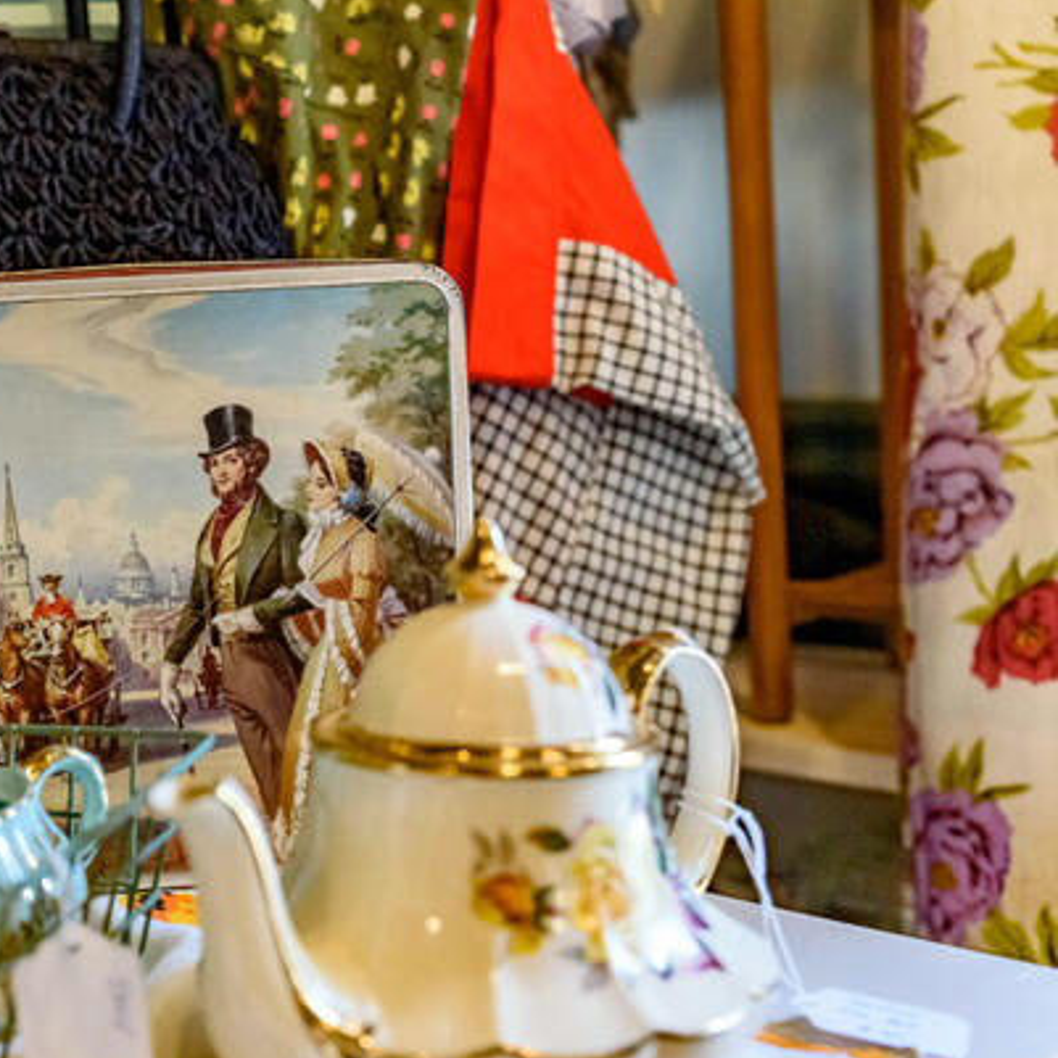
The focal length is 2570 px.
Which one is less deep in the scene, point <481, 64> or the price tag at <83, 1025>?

The price tag at <83, 1025>.

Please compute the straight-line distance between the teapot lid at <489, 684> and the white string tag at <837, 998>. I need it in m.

0.265 m.

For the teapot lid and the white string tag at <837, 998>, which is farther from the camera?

The white string tag.

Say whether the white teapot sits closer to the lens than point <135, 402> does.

Yes.

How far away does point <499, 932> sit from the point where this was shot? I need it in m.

0.864 m.

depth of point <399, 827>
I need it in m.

0.886 m.

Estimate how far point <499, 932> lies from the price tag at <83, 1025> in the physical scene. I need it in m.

0.144 m.

